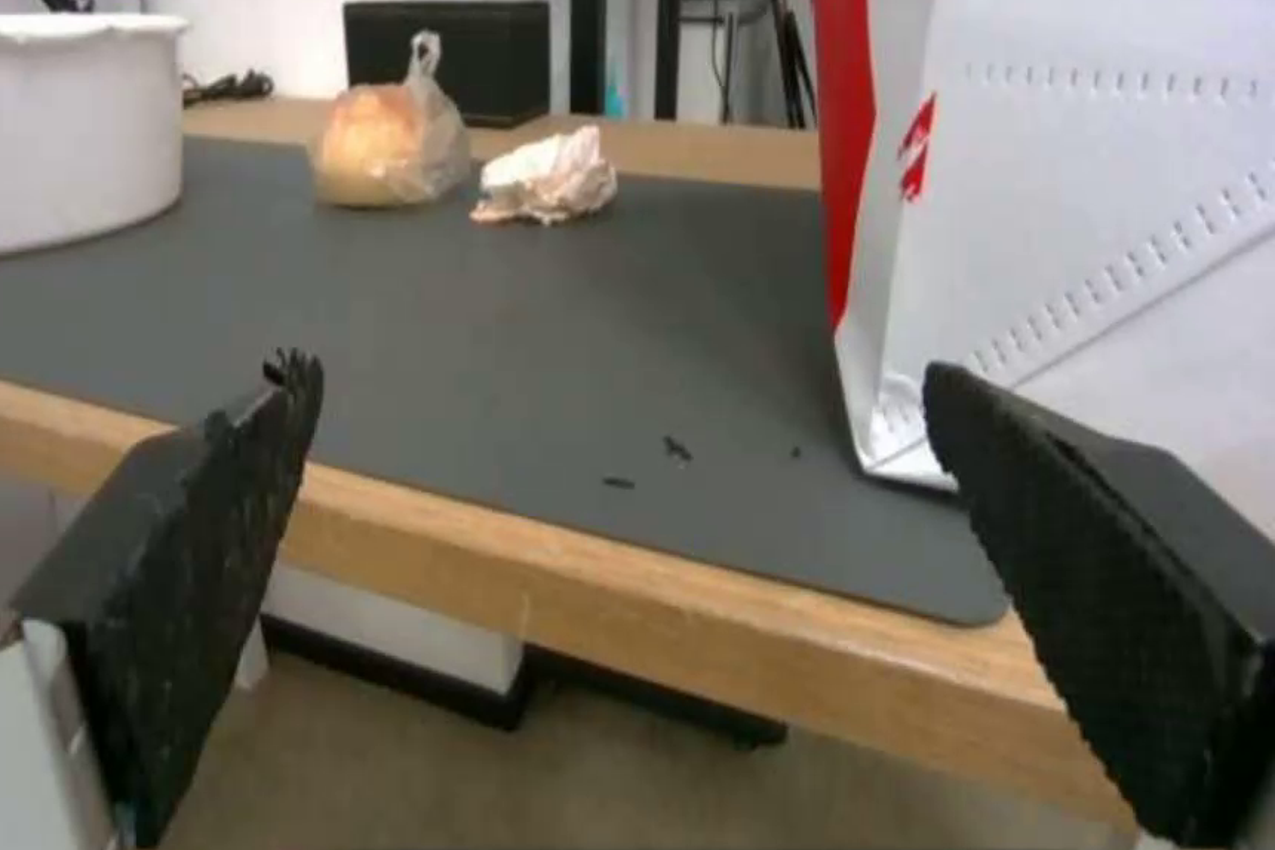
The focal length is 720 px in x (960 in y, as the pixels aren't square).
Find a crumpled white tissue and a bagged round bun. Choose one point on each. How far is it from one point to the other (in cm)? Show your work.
Crumpled white tissue: at (546, 178), depth ~ 46.5 cm
Bagged round bun: at (384, 143), depth ~ 48.2 cm
Offset in the image plane ~ 11.0 cm
Depth offset = 48.2 - 46.5 = 1.7 cm
Distance = sqrt(offset in the image plane**2 + depth offset**2) = sqrt(11.0**2 + 1.7**2) = 11.1 cm
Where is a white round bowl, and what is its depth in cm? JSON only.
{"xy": [8, 123], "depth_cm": 38.8}
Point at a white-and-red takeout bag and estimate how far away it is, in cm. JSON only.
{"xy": [1083, 147], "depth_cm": 18.7}
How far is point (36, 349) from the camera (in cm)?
32.5
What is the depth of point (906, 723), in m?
0.18
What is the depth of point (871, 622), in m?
0.19
